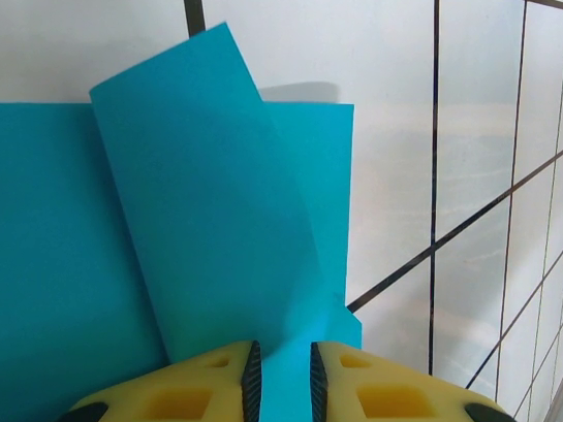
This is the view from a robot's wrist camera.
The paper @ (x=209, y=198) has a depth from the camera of 3.0 in.
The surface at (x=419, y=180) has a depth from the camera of 5.8 in.
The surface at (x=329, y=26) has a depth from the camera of 4.0 in.
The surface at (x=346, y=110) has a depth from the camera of 4.1 in.
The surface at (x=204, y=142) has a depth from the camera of 2.9 in.
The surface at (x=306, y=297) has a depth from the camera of 3.9 in.
